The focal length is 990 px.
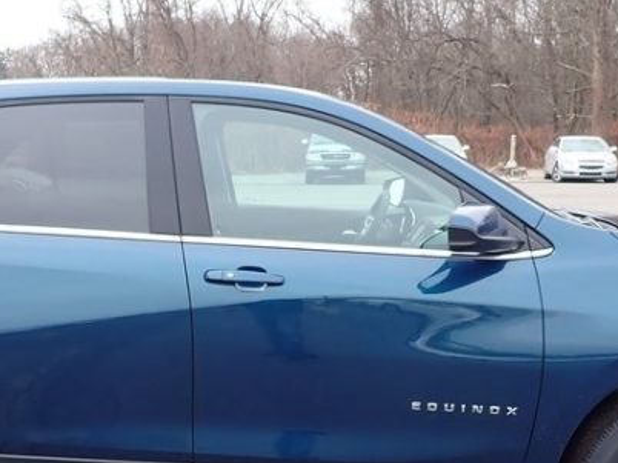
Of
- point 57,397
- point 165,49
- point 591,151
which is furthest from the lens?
point 165,49

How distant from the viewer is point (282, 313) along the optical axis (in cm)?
333

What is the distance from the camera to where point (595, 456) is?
3436 mm

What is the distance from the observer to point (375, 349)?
3352 mm

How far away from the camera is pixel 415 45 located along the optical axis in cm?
4998

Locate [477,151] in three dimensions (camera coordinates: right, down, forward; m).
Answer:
(7.78, -3.64, 48.32)

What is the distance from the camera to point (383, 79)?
5003cm

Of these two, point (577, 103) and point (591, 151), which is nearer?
point (591, 151)

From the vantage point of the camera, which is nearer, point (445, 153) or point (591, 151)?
point (445, 153)

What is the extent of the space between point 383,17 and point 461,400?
48.6 metres

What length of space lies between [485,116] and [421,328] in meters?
48.4

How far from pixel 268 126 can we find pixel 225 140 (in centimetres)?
16

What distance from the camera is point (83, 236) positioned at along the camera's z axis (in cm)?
342

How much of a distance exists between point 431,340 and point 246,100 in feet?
3.55

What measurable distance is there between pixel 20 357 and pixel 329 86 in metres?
42.2

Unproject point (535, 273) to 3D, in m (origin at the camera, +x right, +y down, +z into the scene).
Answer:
(0.76, 0.15, 3.45)

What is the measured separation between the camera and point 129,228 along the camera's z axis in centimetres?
344

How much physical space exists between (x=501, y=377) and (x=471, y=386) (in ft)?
0.35

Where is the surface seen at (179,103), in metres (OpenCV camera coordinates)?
(-0.47, -0.46, 3.63)

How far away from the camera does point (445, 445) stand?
3.41 meters

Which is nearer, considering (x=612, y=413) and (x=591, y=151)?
(x=612, y=413)

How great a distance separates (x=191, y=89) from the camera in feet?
12.0

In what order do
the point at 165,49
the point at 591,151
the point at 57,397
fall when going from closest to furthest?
the point at 57,397 → the point at 591,151 → the point at 165,49
